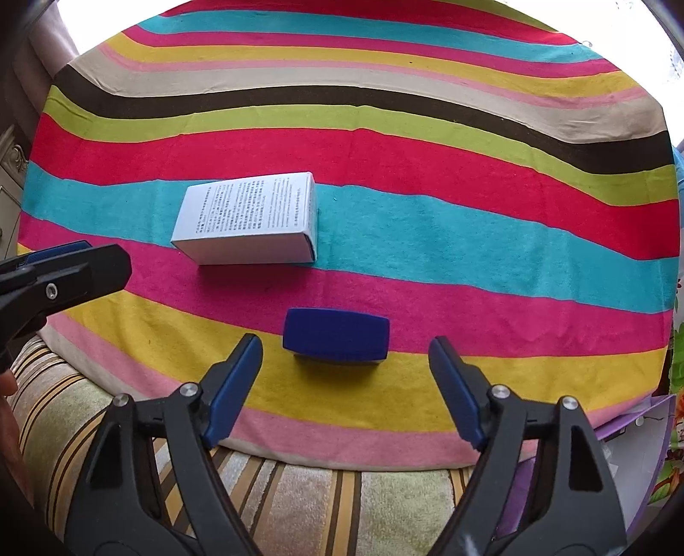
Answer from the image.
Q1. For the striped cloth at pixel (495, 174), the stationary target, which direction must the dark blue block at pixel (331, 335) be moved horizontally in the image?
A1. right

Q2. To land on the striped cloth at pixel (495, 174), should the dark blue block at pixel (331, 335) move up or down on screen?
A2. up

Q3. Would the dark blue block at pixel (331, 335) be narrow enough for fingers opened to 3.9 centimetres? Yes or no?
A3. yes

